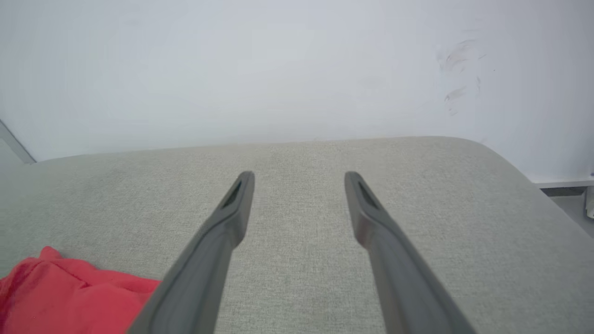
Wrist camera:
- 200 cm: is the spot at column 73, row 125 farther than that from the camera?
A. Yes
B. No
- B.
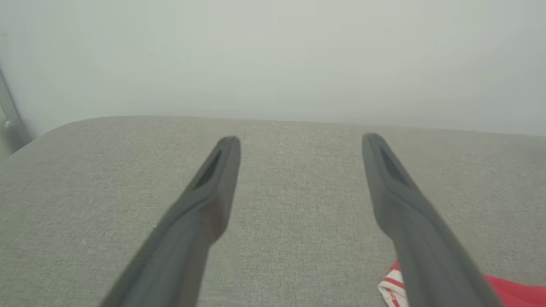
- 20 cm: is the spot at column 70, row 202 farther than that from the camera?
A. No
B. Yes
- B.
